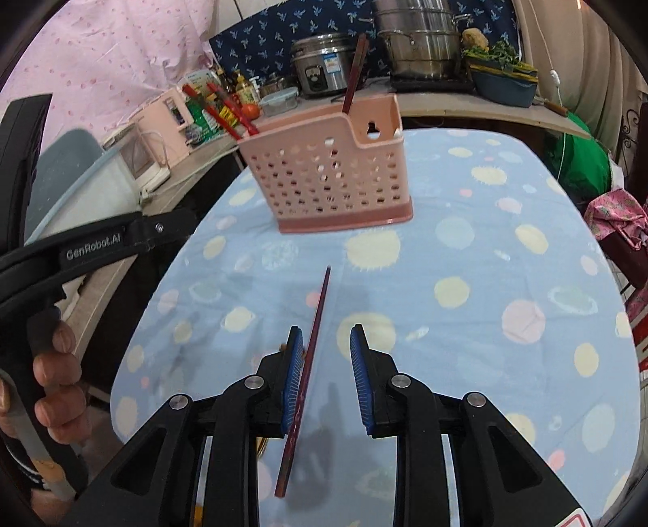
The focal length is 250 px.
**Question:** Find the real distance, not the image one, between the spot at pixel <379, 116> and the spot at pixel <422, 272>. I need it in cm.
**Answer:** ~18.6 cm

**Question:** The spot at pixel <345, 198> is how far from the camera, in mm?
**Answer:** ~286 mm

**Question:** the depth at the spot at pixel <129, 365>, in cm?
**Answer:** ~27.4 cm

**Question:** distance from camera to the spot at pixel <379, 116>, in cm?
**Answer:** ~25.0 cm

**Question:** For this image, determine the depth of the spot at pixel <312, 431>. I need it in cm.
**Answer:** ~17.7 cm

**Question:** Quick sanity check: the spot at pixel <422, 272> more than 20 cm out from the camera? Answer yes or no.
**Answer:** yes

